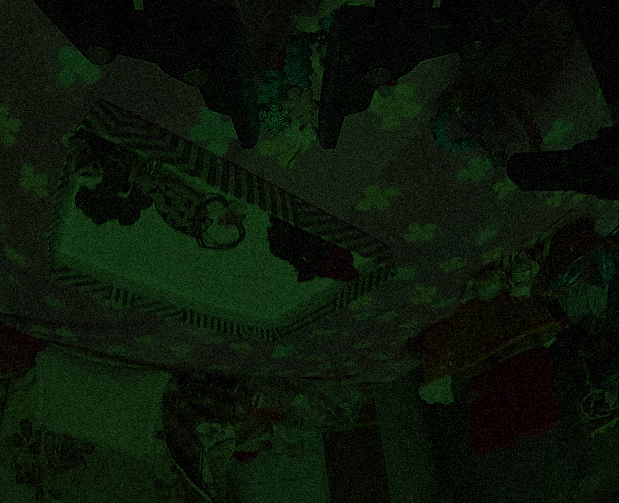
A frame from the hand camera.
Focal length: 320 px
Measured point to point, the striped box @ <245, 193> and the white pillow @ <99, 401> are eighty-seven centimetres apart.
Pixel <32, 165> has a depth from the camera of twenty centimetres.
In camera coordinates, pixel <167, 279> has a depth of thirty-six centimetres.
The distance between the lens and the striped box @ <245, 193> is twenty-three centimetres.
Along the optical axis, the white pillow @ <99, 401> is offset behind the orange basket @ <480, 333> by seventeen centimetres.
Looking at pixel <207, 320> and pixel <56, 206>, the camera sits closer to pixel <56, 206>.
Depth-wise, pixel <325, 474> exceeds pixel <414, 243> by seventy-six centimetres.
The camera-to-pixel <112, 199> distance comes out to twenty-one centimetres.
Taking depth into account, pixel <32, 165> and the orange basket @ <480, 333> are seventy centimetres apart.
